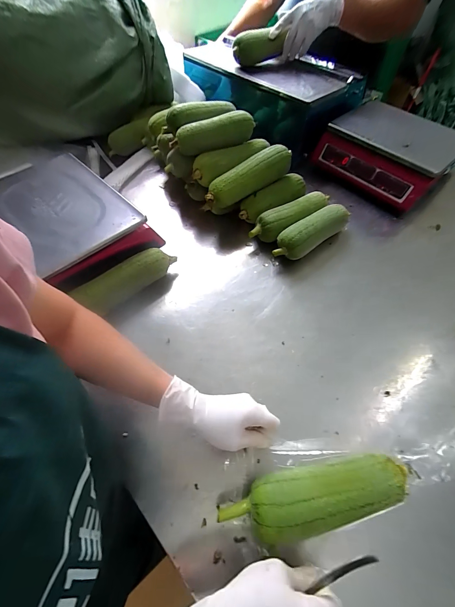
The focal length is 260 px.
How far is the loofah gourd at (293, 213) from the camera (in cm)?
59.1
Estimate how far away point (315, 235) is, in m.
0.533
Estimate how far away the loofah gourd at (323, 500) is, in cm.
31.6
